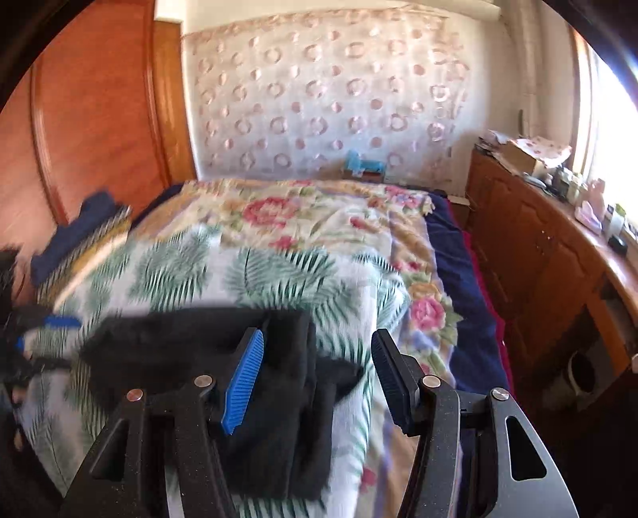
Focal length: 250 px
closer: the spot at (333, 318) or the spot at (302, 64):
the spot at (333, 318)
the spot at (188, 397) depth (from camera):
0.06m
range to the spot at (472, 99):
1.24m
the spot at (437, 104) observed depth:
1.35m
